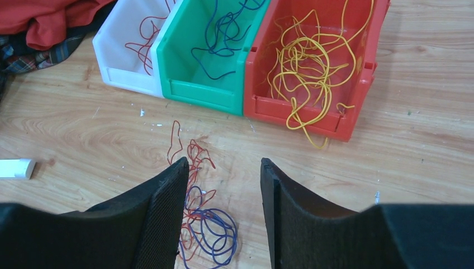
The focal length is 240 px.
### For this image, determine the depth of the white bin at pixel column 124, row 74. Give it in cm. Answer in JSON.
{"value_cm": 35.1}

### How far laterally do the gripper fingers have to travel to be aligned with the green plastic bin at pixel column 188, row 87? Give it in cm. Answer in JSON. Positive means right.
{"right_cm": -5.4}

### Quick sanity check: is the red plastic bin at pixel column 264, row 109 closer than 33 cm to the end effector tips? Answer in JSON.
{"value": true}

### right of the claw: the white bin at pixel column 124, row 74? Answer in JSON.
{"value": false}

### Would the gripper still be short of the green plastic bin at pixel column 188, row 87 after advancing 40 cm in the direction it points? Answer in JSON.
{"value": false}

